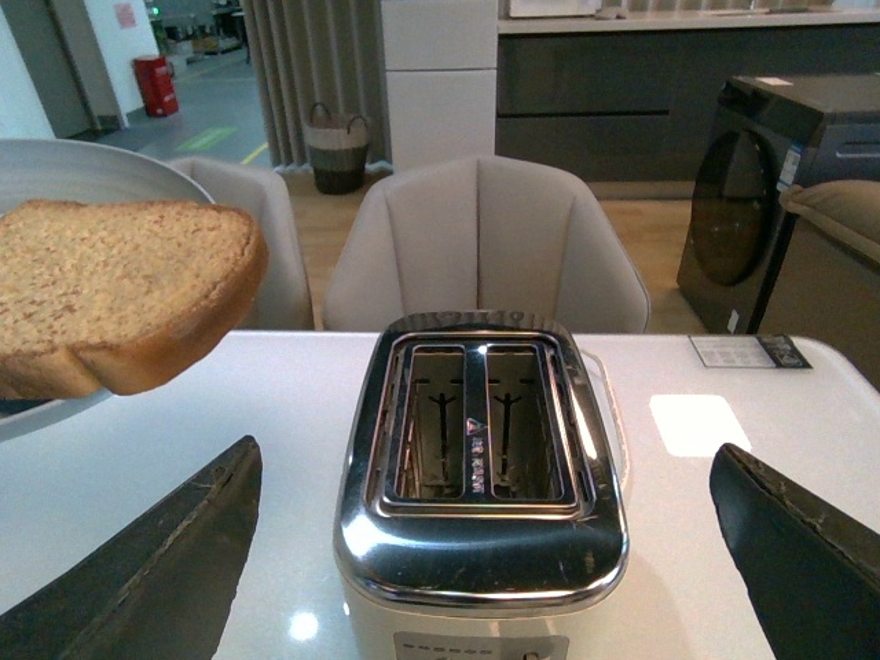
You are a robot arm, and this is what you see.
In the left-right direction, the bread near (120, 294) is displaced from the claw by 124 mm to the left.
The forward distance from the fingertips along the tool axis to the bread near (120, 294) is 102 mm.
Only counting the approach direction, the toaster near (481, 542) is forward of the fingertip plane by 107 mm.
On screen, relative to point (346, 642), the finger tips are higher.
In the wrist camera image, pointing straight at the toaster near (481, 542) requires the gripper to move down.
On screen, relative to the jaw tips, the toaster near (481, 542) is lower.
